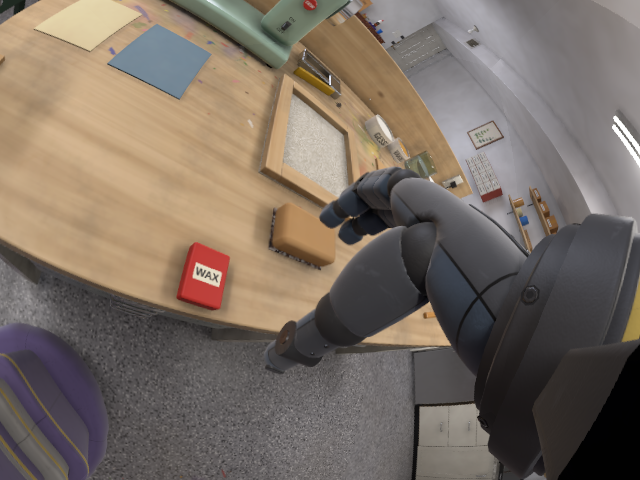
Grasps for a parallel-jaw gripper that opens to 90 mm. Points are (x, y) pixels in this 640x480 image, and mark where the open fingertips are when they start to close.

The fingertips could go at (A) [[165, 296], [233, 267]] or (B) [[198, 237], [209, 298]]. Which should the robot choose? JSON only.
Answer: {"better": "A", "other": "finger_hits_object"}

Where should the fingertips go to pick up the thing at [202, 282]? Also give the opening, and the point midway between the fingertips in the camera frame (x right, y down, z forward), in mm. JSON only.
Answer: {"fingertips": [[172, 267], [227, 287]], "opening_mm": 65, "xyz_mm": [-123, 40, 242]}

